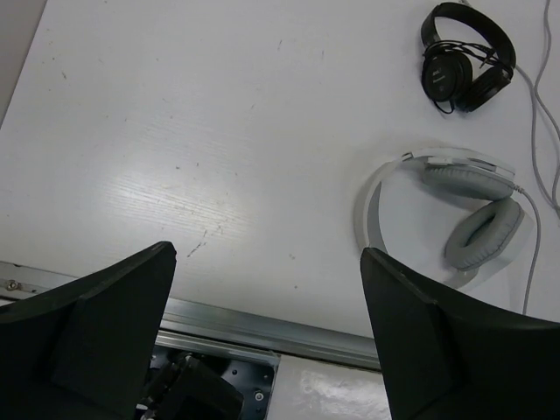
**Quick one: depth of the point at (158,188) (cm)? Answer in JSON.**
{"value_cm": 43.9}

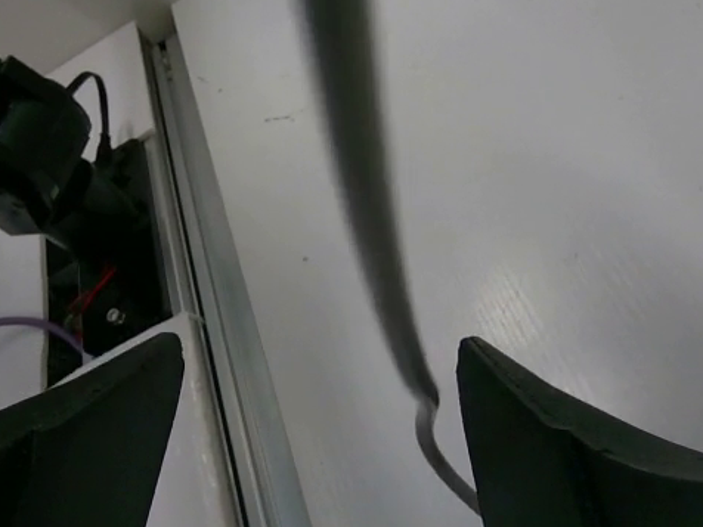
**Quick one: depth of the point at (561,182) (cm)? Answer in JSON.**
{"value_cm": 33.9}

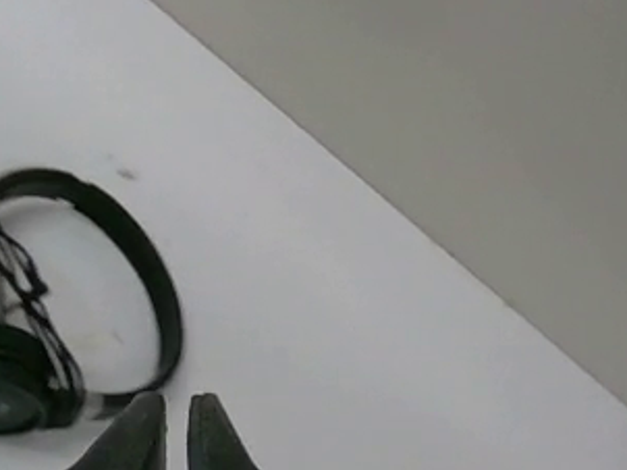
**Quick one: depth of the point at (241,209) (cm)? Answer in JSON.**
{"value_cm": 57.6}

